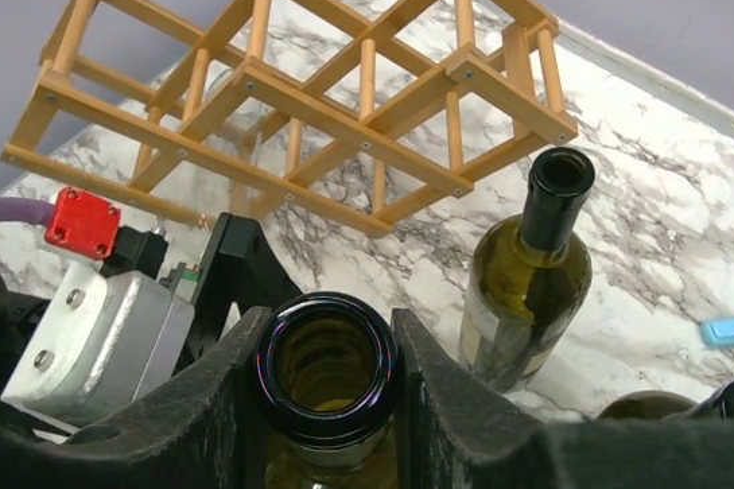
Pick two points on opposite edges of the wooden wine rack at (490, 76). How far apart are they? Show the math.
Physical span ≈ 43.0 cm
Edge pixels: (22, 116), (559, 79)
Apparent span = √((559 − 22)² + (116 − 79)²) = 538 px
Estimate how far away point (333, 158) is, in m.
0.498
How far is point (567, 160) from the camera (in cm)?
28.1
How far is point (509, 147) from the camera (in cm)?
47.9
